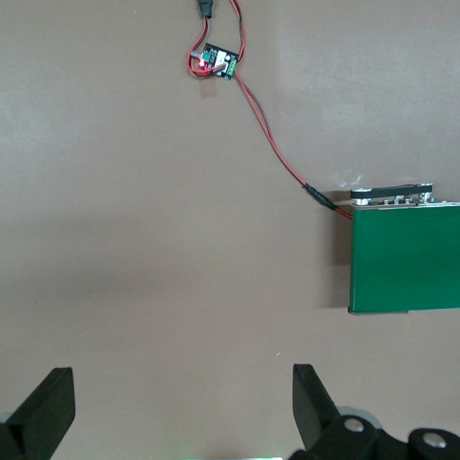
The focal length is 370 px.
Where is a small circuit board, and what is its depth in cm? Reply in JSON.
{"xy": [216, 57], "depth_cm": 51.3}
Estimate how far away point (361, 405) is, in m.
0.637
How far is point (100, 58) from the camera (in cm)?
52.5
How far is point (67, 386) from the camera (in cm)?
14.6
